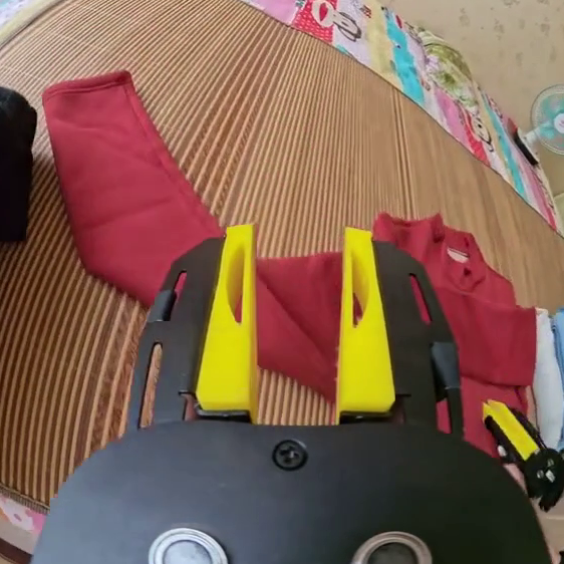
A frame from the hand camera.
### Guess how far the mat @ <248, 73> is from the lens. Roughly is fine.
Approx. 39 cm.

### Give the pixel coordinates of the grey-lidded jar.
Not in this picture.

